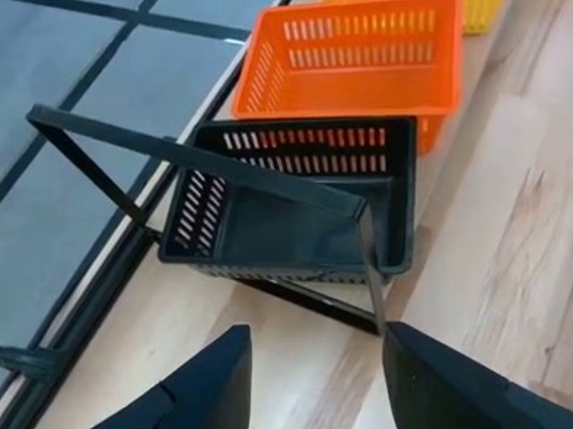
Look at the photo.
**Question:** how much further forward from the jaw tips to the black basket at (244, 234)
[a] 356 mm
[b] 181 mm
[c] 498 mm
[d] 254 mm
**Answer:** d

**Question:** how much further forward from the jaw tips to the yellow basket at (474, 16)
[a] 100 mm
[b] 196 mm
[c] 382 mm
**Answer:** c

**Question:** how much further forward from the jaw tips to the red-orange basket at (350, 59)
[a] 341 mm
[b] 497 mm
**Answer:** a

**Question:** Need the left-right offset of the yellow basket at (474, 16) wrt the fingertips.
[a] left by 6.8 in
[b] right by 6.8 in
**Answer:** b

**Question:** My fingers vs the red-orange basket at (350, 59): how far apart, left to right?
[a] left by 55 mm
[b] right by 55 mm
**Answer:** b

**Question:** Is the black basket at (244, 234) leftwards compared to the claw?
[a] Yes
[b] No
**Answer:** a

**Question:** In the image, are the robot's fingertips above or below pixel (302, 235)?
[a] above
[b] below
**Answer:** b

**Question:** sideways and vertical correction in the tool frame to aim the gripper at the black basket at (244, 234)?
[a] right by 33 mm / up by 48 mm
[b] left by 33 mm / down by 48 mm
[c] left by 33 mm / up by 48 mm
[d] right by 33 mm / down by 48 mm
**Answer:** b

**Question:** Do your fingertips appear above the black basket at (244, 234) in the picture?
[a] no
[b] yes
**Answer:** a

